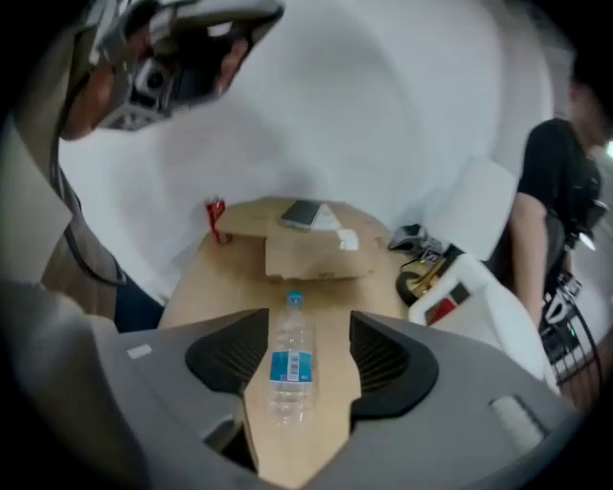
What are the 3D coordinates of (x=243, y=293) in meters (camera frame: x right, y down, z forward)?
(-0.137, 0.109, 0.283)

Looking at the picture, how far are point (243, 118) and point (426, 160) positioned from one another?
0.594 metres

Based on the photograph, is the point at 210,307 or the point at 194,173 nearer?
the point at 210,307

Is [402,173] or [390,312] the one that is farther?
[402,173]

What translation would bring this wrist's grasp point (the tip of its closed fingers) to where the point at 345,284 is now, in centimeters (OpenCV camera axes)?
(9.6, 4.9, 22.7)

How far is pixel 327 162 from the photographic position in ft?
1.217

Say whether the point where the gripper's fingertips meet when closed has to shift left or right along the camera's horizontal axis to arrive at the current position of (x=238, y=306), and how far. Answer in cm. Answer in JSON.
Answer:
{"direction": "left", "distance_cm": 13.1}

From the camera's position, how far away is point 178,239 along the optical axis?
0.408 meters

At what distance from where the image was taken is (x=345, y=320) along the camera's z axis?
266mm

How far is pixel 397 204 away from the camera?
48.1 centimetres

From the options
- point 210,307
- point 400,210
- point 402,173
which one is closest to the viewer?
point 210,307

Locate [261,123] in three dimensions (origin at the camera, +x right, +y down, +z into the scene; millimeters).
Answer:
(-113, -290, 287)

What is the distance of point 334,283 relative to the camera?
1.091ft

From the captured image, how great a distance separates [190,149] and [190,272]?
12.50 inches

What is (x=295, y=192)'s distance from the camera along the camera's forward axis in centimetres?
40.6

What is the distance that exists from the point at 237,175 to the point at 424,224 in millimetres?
753

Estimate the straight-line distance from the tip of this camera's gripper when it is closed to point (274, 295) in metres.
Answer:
0.205

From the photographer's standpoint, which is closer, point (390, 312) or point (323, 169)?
point (390, 312)

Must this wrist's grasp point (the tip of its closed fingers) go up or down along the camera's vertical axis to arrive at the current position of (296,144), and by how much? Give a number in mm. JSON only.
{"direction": "up", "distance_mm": 305}

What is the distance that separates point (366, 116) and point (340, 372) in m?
0.582

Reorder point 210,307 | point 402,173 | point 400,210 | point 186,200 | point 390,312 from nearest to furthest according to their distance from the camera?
point 210,307 < point 390,312 < point 186,200 < point 402,173 < point 400,210

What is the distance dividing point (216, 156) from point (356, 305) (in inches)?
19.68

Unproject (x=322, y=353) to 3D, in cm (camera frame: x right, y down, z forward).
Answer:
(2.4, 19.1, 21.1)

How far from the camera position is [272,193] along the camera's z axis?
39.6 centimetres

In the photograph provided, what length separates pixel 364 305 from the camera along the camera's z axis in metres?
0.296

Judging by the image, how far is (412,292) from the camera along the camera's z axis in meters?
0.308

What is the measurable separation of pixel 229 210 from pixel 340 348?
0.392m
